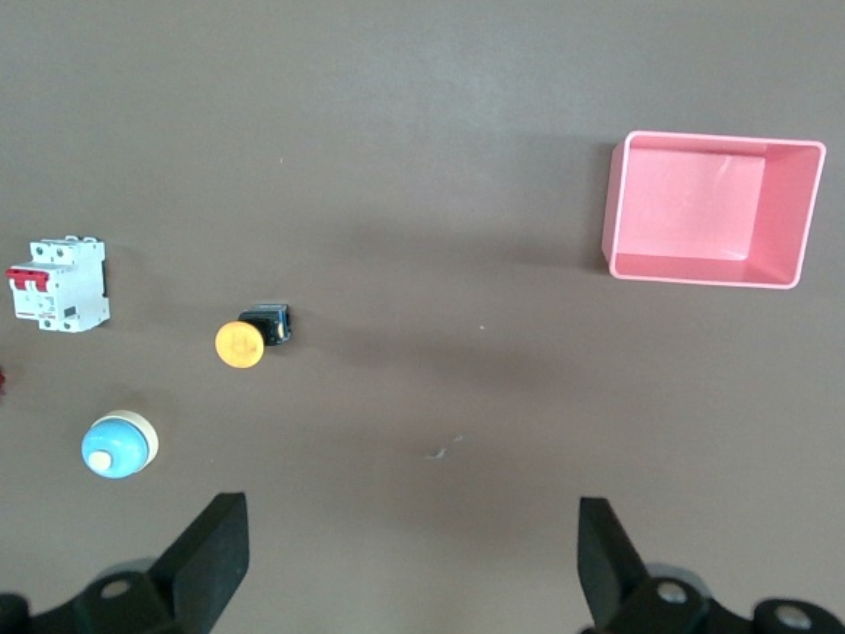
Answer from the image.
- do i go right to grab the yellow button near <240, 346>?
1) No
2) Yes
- 1)
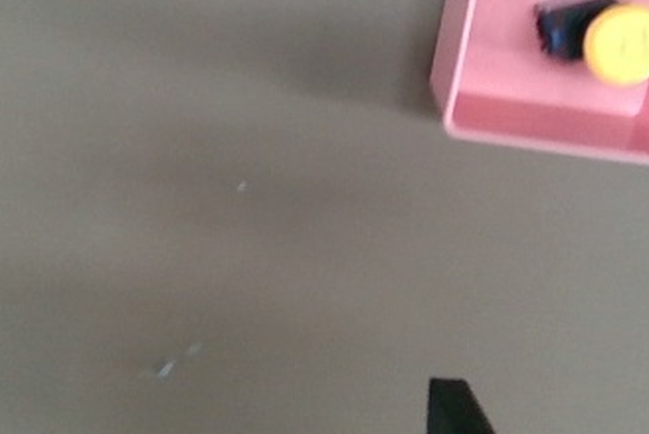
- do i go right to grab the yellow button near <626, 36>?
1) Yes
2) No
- 1)
